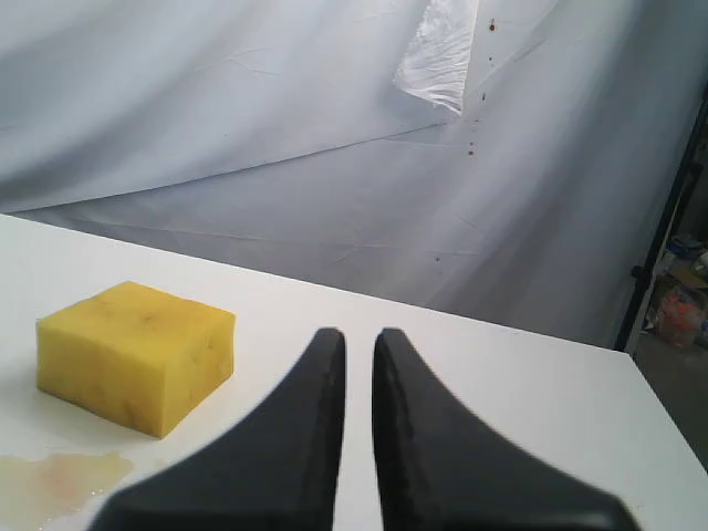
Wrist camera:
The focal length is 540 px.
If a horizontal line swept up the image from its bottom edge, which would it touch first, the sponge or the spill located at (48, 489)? the spill
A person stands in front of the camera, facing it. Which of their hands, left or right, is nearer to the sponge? right
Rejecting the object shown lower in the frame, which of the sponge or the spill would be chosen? the sponge
